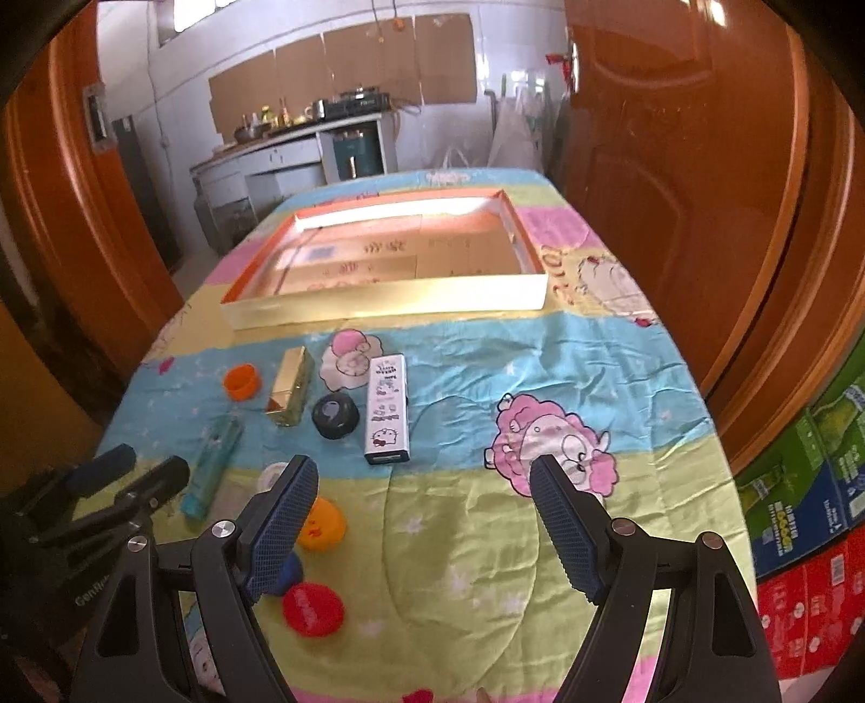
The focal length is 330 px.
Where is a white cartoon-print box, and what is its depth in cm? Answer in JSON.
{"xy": [387, 408], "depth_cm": 20.2}
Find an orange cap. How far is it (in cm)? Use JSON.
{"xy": [242, 381], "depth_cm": 23.7}
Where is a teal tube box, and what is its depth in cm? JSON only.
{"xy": [211, 468], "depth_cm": 18.7}
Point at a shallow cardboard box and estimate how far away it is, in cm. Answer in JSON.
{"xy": [390, 302], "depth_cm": 26.9}
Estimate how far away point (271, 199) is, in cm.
175.5
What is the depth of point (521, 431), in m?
0.193
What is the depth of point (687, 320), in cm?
47.9
